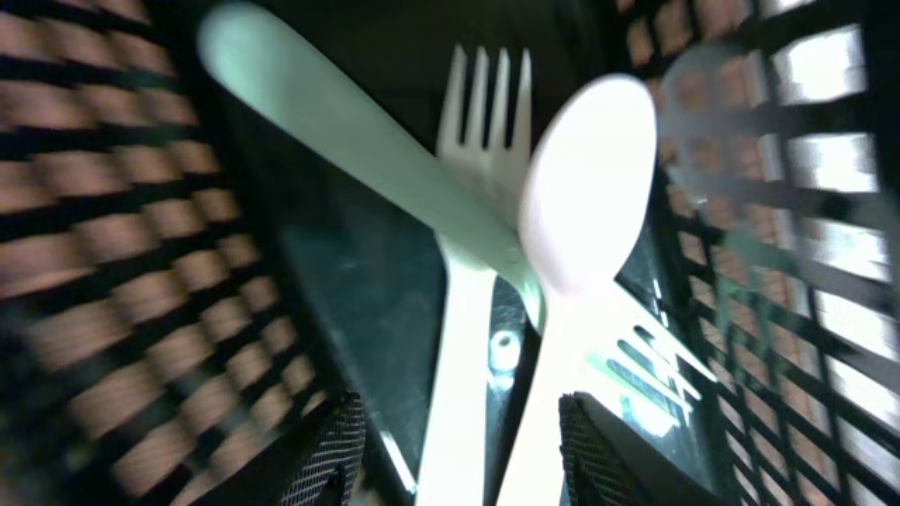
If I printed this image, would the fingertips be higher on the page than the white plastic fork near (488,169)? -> Nope.
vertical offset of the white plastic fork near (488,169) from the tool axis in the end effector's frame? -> Up 38mm.
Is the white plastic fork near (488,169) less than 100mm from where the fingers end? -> Yep.
